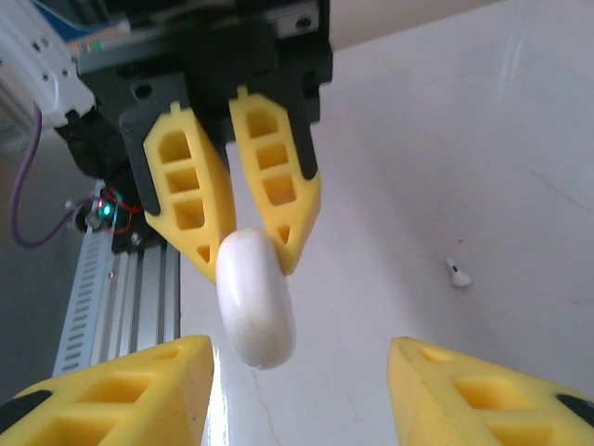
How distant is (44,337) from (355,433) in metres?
0.342

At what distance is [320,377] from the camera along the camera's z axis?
1.005 feet

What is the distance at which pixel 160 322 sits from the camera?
14.80 inches

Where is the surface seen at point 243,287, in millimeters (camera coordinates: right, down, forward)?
(-15, 19, 108)

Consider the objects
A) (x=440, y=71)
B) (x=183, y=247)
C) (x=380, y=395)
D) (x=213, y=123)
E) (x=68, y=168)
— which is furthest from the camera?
(x=68, y=168)

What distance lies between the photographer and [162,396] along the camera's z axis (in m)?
0.063

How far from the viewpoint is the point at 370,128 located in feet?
1.653

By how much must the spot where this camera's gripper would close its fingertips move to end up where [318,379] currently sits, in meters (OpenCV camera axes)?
(0.019, 0.098, 0.212)

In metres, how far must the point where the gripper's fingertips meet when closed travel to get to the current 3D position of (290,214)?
0.050

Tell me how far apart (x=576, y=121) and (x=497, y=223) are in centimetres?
19.3

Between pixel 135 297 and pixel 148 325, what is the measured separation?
4.4 centimetres

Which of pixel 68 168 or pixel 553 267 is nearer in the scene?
pixel 553 267

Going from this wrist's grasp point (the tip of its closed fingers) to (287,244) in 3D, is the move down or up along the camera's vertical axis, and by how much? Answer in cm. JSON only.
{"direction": "up", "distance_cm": 2.6}

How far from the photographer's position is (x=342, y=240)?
393 millimetres

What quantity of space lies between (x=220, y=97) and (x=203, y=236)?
6.3cm

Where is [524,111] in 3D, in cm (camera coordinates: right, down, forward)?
(29.4, -14.3, 46.2)

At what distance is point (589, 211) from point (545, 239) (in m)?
0.057

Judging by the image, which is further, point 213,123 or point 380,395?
point 380,395

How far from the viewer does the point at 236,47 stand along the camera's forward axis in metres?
0.129

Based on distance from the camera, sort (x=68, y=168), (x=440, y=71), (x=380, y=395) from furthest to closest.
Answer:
(x=68, y=168)
(x=440, y=71)
(x=380, y=395)

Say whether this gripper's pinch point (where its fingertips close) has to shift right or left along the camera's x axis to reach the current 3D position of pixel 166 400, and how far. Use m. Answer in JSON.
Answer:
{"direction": "left", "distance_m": 0.024}

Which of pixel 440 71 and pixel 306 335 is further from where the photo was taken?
pixel 440 71

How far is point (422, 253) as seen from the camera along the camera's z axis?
362 mm

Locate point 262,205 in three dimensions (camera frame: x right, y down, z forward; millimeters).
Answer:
(-12, -6, 128)

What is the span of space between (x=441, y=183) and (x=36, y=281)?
504 millimetres

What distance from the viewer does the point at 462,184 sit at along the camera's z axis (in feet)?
1.334

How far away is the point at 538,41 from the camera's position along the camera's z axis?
556 mm
